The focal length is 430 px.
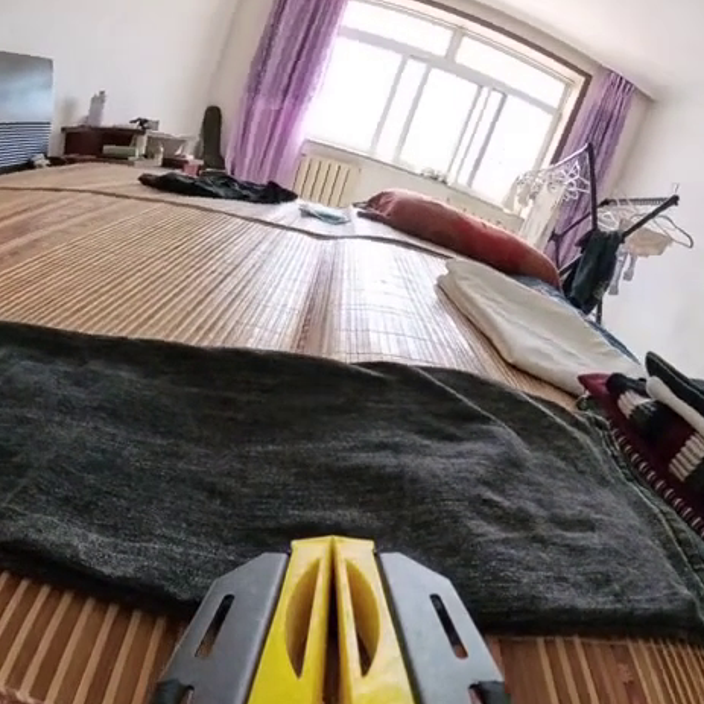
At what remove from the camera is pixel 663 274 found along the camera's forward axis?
2.996 meters

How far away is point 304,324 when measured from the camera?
0.518m

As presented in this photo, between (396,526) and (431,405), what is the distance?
0.487 feet

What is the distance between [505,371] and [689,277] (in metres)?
3.213

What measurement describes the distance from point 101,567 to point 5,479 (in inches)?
3.54

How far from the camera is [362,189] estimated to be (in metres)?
4.352

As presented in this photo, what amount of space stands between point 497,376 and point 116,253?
57.6 centimetres

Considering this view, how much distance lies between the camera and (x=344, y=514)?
0.739 feet

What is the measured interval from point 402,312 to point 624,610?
51.2 centimetres

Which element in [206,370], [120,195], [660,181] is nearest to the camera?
[206,370]

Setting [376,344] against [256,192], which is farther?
[256,192]

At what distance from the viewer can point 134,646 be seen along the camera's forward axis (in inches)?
5.56

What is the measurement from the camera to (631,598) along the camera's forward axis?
0.200 metres

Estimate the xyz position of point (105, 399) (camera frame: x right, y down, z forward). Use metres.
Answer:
(-0.174, 0.024, 0.278)

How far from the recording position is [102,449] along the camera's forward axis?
0.770 ft

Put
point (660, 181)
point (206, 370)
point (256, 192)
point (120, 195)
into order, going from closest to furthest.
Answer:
point (206, 370) < point (120, 195) < point (256, 192) < point (660, 181)

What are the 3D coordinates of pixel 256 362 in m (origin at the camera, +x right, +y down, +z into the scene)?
(-0.078, 0.007, 0.354)

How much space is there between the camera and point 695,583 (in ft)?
0.773

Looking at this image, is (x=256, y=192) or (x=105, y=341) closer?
(x=105, y=341)

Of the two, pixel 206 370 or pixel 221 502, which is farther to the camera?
pixel 206 370

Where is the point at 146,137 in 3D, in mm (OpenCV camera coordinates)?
(-1151, -1342, 2326)

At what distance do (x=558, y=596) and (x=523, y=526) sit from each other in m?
0.054

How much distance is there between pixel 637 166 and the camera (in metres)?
3.607
